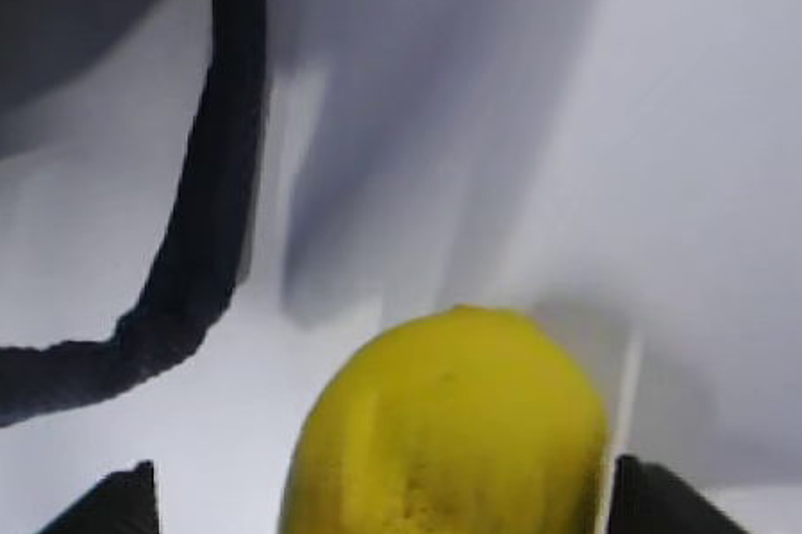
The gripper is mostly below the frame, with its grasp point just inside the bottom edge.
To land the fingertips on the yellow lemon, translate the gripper 0.008 metres right, 0.012 metres up and 0.008 metres back.
